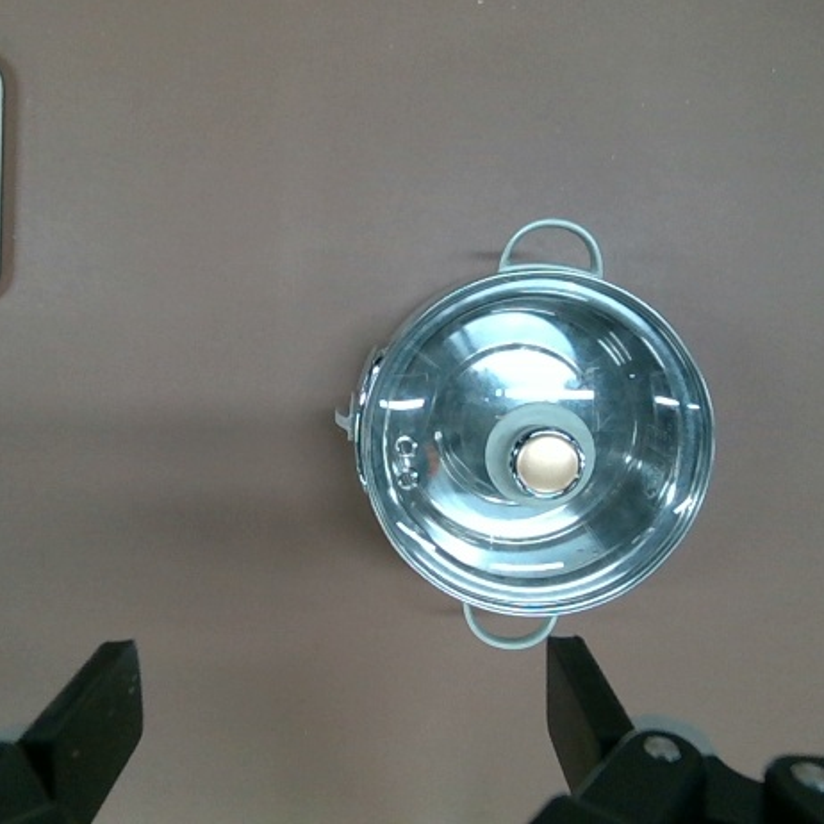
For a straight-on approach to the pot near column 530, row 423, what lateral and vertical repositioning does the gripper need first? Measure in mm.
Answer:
102 mm to the right, then 12 mm up.
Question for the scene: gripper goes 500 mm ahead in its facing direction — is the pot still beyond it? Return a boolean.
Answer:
False
